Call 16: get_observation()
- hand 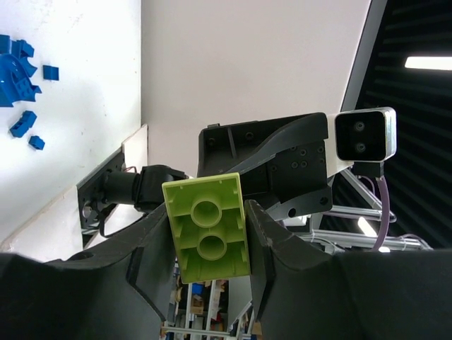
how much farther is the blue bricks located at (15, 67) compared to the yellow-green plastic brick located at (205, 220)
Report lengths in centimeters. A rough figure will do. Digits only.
14

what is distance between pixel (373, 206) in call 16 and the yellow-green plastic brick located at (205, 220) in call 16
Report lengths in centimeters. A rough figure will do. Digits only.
120

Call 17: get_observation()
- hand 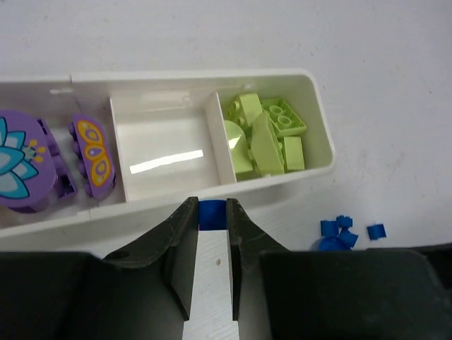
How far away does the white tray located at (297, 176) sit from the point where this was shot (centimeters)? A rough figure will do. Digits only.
22

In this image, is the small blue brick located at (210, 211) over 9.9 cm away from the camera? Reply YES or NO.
YES

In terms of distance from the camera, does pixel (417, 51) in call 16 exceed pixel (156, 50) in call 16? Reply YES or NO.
YES

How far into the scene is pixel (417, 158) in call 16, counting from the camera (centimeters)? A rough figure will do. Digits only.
256

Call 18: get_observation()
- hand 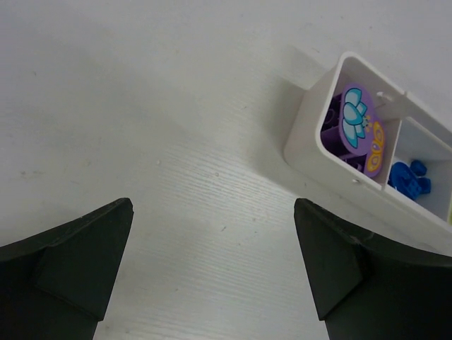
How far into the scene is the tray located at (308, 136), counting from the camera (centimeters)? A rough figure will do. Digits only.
21

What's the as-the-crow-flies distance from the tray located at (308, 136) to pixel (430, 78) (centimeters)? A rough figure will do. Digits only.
27

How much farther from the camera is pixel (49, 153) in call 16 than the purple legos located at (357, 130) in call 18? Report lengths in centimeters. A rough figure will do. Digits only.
13

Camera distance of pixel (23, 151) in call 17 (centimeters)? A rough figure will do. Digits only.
17

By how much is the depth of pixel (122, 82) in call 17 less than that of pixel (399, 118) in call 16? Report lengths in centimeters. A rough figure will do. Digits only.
269

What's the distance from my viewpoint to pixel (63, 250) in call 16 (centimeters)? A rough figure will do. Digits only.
40

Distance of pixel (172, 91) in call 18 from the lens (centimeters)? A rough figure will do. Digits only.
23

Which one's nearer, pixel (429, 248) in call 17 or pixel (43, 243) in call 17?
pixel (43, 243) in call 17

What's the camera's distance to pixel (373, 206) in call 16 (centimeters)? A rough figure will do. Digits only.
115

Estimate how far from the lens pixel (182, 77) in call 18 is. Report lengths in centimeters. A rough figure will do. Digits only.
23

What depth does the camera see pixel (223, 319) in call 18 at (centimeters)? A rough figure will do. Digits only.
22

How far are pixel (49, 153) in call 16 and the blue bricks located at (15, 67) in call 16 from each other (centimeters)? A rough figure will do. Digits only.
11

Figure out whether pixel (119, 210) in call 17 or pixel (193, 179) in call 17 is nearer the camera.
pixel (119, 210) in call 17

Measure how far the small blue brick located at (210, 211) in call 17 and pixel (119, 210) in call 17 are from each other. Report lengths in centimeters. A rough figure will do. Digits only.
7

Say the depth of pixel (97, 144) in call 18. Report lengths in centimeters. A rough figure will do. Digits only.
20

